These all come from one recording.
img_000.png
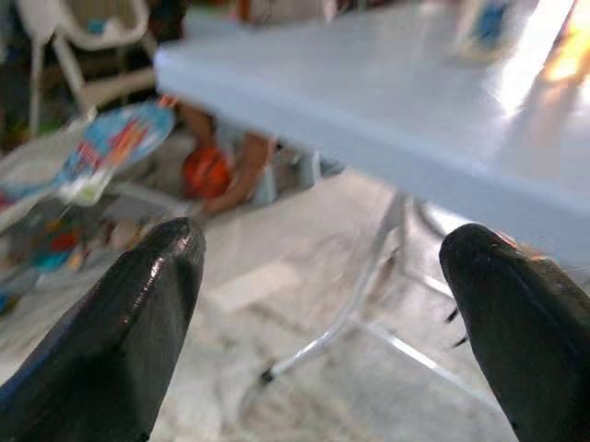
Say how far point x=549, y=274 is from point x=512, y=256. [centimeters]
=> ~0.8 cm
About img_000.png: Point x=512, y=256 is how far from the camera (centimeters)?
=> ~7.6 cm
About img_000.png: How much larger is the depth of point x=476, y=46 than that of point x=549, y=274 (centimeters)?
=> ~33.6 cm
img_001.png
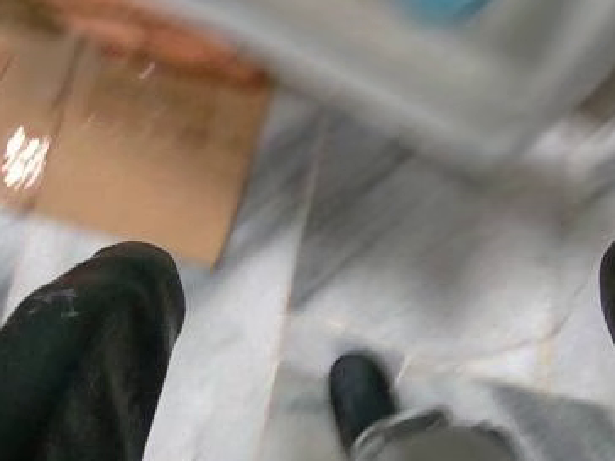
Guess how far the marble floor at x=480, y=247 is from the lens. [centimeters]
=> ~70.3 cm
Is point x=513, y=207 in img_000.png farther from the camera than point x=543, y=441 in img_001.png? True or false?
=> false
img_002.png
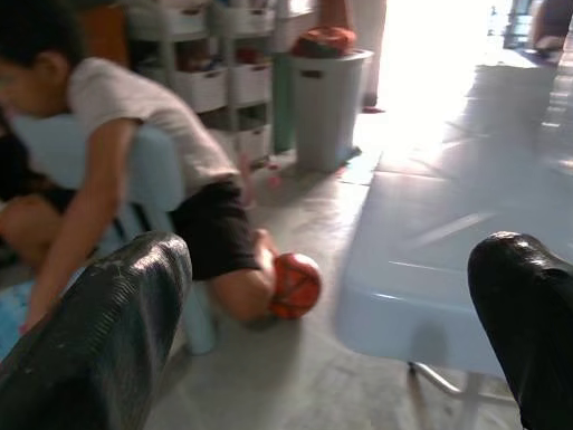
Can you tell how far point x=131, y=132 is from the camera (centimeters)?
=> ~84.0 cm
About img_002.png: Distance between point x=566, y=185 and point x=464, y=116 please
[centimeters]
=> ~19.7 cm
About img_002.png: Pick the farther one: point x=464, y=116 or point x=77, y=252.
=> point x=77, y=252
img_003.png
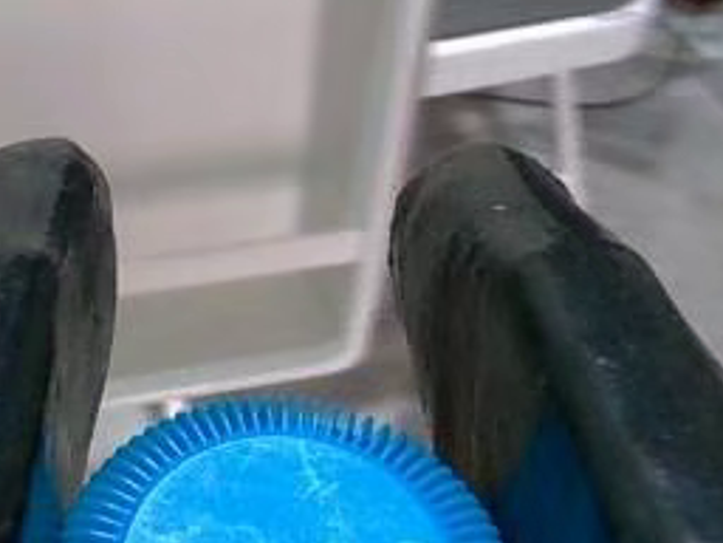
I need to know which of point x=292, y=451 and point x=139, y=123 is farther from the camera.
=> point x=139, y=123
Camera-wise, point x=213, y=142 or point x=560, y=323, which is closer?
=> point x=560, y=323
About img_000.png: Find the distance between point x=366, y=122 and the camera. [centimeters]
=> ~27.1 cm
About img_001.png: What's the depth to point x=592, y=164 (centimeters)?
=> ~70.3 cm
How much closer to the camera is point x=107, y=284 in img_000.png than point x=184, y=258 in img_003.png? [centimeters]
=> 67.1 cm
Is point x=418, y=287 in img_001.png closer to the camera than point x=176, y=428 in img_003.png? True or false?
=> false
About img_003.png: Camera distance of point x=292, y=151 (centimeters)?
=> ~73.6 cm
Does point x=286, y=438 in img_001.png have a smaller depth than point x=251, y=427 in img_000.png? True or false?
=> true
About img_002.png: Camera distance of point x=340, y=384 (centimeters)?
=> ~107.5 cm
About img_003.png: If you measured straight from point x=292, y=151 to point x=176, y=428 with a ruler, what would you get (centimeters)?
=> ~66.7 cm
